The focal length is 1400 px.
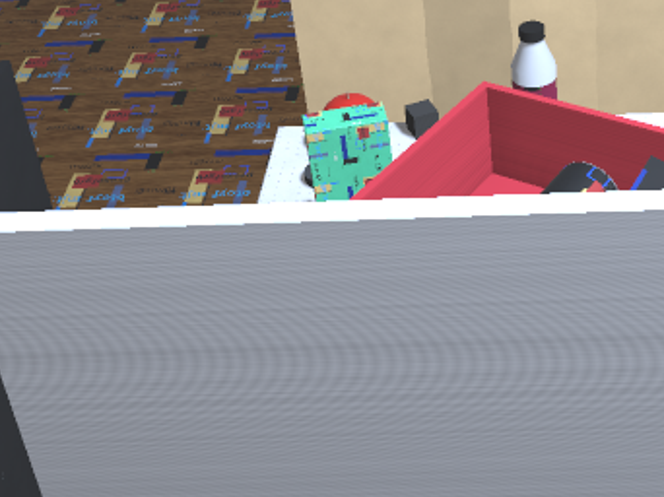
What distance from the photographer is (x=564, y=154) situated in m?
1.530

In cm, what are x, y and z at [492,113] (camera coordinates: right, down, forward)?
(18.0, -15.2, 156.2)

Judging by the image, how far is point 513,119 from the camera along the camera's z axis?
1547 mm

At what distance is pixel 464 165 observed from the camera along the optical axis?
5.104 feet

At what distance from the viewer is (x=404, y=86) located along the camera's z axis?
1973 mm

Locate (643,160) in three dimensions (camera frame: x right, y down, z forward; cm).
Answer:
(33.2, -9.4, 146.5)

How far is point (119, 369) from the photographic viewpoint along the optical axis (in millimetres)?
922

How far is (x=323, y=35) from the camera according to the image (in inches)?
76.38

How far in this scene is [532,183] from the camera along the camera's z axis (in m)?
1.584

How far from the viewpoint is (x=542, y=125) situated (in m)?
1.525

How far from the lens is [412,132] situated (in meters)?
1.703

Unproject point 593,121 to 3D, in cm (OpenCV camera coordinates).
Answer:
(27.9, -13.6, 147.8)

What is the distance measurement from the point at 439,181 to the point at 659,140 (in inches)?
9.57
